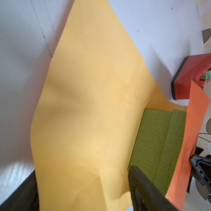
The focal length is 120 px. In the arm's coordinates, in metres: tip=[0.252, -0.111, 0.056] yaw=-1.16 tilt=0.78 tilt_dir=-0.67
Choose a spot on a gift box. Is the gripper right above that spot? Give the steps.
Gift box: at (155, 146)
Going straight down, the gripper lands at: (58, 150)
Gap right in the image ≈ 0.166 m
Gap up in the image ≈ -0.032 m (measured parallel to the ground, though from here the point appears above the landing spot)
Image right, in the arm's axes = (cos(yaw), sin(yaw)) = (cos(-1.16), sin(-1.16)) = (0.399, -0.917)
Image up, in the arm's axes = (-sin(yaw), cos(yaw)) = (0.917, 0.399)
Move = gap right × image right + gap up × image up = 0.166 × (0.399, -0.917) + (-0.032) × (0.917, 0.399) = (0.037, -0.165) m
New position = tip + move = (0.252, -0.111) + (0.037, -0.165) = (0.289, -0.276) m
Length of the move = √(0.037² + (-0.165)²) = 0.169 m
Lined up (within 0.02 m)? 0.169 ≥ 0.02, so no
